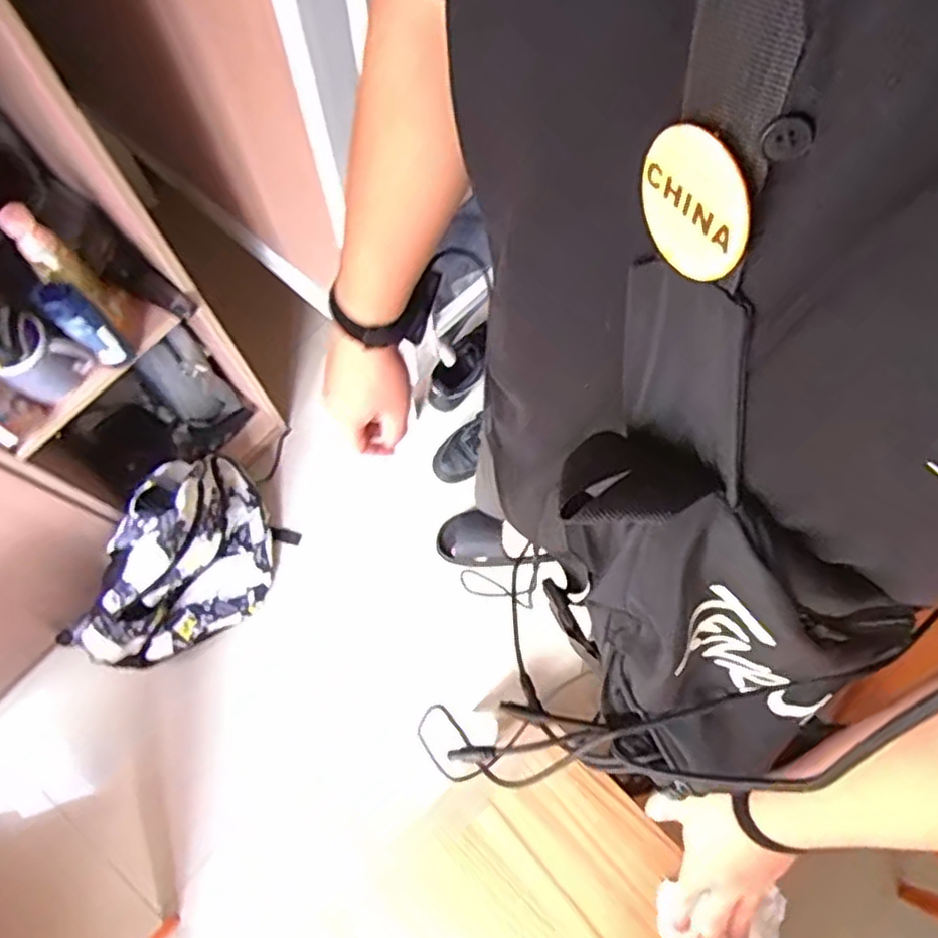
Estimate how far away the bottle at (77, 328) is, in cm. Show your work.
Endpoints: (37, 284), (130, 361)
True size ≈ 15.7 cm
Apparent size = sqrt((130 - 37)^2 + (361 - 284)^2) = 121 px
Focal length ≈ 710 px
Depth = focal length * true size / apparent size = 710 * 15.7 / 121 = 92.1 cm
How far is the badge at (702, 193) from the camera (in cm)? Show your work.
Endpoints: (695, 124), (695, 281)
True size ≈ 4.5 cm
Apparent size = 281 - 124 = 157 px
Depth = focal length * true size / apparent size = 710 * 4.5 / 157 = 20.4 cm
